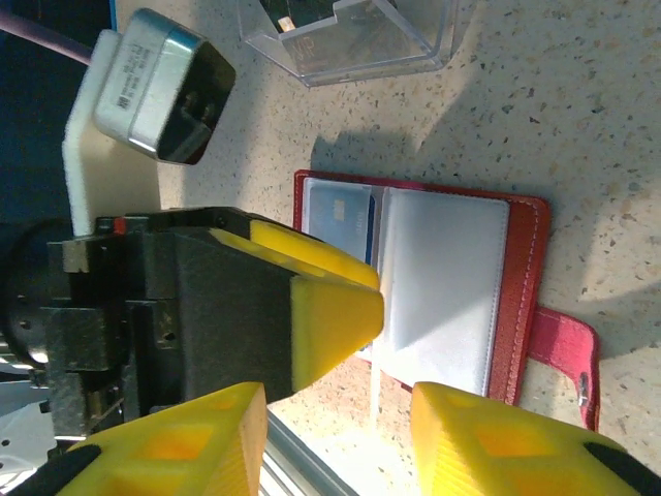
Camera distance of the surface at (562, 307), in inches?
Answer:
5.8
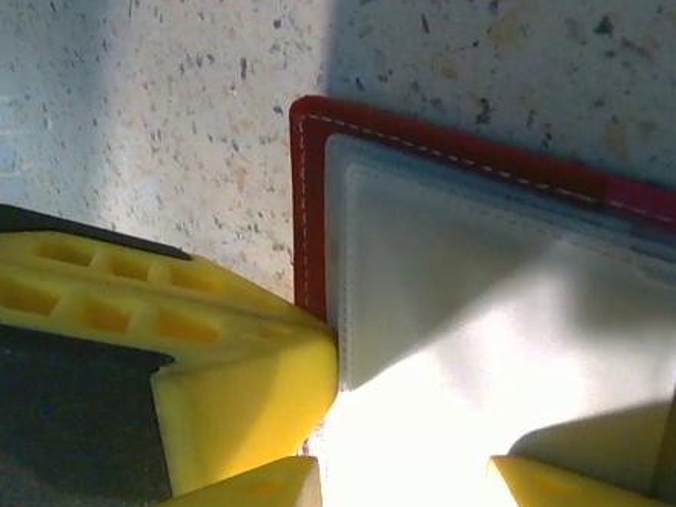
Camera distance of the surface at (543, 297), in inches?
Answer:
2.9
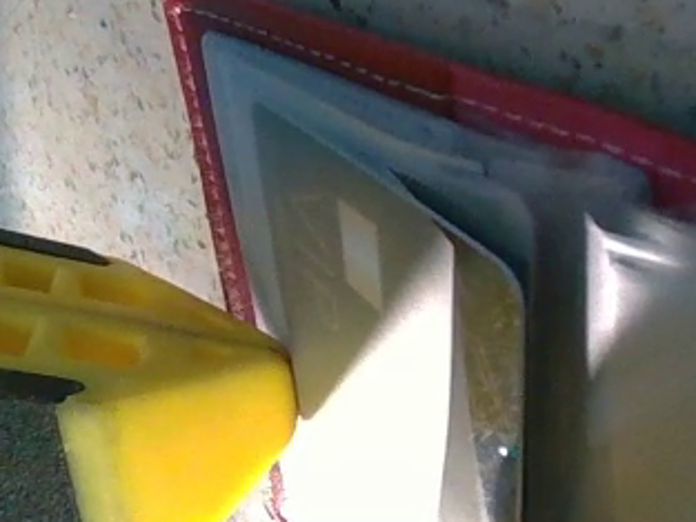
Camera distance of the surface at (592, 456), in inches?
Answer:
3.1
